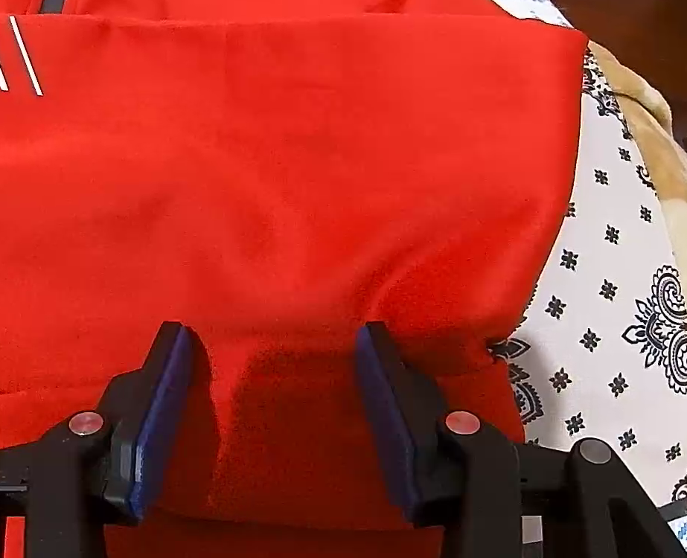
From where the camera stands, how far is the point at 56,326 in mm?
105

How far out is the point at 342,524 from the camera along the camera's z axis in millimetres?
105

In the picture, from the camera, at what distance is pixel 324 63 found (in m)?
0.136

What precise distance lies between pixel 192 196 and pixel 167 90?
0.040 meters

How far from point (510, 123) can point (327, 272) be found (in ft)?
0.246

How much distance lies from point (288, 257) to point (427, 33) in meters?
0.091

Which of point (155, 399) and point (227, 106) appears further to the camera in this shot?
point (227, 106)

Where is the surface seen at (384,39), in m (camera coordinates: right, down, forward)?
(0.016, -0.079, 0.138)

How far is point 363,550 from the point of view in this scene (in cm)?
10.5

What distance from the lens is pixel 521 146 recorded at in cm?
12.9

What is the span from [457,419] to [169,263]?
3.15 inches

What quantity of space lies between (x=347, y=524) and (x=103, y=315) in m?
0.083

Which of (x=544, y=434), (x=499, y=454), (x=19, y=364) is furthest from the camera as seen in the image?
(x=544, y=434)

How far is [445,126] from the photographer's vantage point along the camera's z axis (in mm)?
132

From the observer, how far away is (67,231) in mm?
107

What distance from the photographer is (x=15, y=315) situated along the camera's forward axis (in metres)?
0.101

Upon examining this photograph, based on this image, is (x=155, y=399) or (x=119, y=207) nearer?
(x=155, y=399)

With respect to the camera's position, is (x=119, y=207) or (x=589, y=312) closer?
(x=119, y=207)

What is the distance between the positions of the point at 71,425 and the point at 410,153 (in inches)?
4.37

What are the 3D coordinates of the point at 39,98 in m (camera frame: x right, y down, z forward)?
(-0.096, -0.057, 0.114)

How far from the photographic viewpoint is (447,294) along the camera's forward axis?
118mm

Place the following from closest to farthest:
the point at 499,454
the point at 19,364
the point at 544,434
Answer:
the point at 499,454, the point at 19,364, the point at 544,434

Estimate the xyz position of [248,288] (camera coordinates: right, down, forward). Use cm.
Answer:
(-2.4, 0.2, 11.5)
